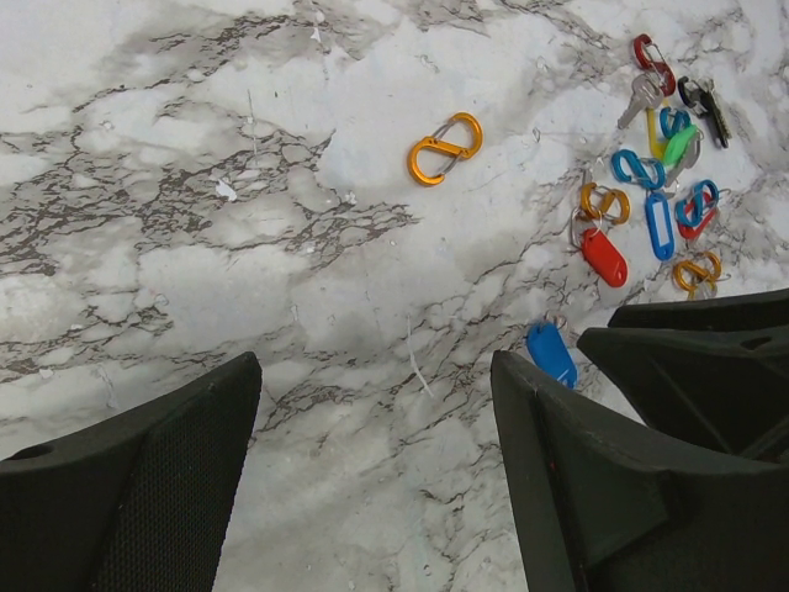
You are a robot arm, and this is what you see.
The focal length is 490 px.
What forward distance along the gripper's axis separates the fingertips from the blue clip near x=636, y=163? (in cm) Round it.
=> 20 cm
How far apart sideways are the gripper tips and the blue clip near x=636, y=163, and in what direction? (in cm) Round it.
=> right by 17 cm
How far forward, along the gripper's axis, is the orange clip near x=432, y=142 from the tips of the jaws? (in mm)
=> 134 mm
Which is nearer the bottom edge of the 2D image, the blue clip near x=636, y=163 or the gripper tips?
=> the gripper tips
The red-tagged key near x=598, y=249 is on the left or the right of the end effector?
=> right
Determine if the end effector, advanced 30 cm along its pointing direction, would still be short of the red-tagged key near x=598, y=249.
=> no
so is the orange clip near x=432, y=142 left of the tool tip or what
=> no
